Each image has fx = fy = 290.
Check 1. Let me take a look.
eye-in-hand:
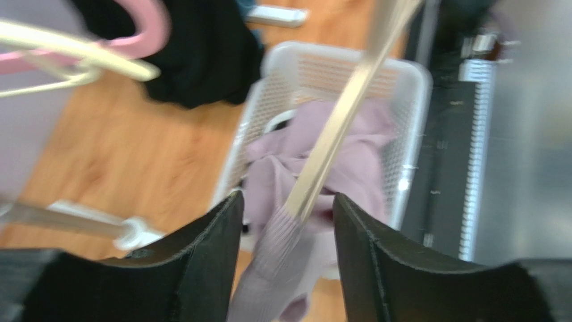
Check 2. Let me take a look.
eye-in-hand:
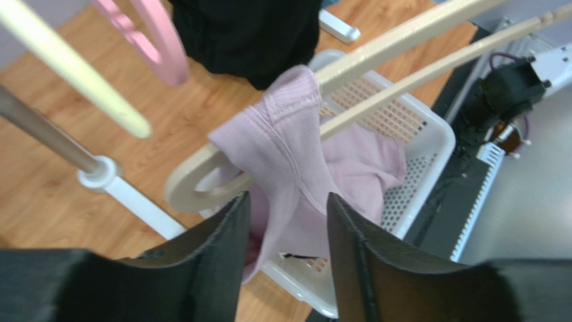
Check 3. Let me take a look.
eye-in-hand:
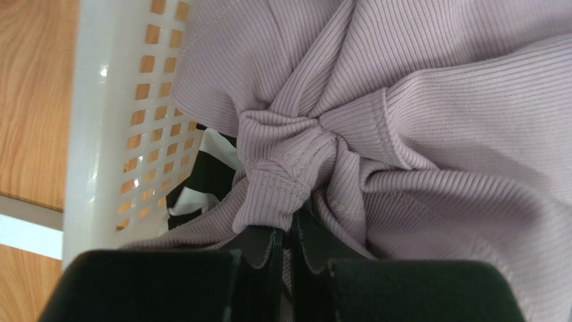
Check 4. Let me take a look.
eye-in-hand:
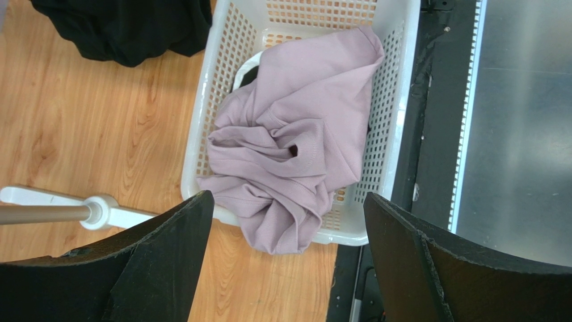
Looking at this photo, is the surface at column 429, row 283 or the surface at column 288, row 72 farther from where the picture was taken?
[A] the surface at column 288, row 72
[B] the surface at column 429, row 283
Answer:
A
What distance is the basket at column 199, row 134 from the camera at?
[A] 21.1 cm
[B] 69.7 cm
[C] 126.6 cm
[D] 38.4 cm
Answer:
D
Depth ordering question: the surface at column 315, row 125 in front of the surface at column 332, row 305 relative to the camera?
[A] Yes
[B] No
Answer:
A
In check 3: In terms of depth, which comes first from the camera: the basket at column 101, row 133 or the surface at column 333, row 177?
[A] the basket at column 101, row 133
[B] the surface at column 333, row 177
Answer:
A
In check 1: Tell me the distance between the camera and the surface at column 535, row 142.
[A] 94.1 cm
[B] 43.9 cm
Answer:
A
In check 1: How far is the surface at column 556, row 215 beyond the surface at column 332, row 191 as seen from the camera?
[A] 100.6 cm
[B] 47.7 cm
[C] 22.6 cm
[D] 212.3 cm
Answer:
B
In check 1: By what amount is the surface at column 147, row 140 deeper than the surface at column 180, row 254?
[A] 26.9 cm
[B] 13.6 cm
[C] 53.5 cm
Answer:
C
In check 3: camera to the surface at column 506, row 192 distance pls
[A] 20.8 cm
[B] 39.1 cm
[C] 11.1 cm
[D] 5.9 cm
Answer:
C
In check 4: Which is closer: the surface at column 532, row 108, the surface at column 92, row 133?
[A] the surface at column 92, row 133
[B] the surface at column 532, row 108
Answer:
B
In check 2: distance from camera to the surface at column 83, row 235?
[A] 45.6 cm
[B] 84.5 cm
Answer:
A
